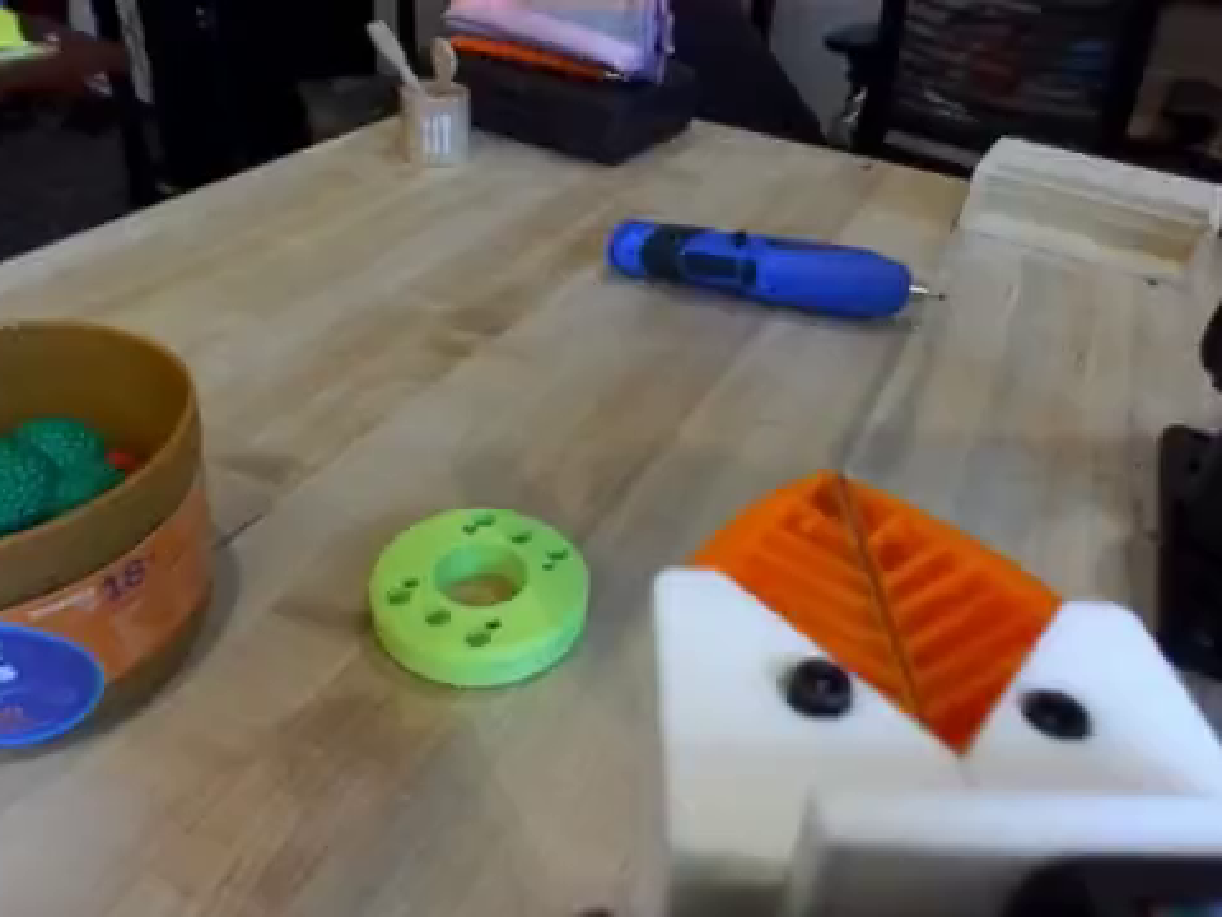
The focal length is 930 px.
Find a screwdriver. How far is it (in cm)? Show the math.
Pixel: (843, 281)
Opposite edges: (762, 302), (772, 237)
Size in pixels = √((772 - 762)² + (302 - 237)²) = 66 px
Actual size ≈ 4.4 cm
Distance from the camera = focal length · actual size / size in pixels = 930 · 4.4 / 66 = 62.0 cm
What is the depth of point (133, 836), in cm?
30.2
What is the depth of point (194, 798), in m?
0.32
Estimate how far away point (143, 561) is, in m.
0.31
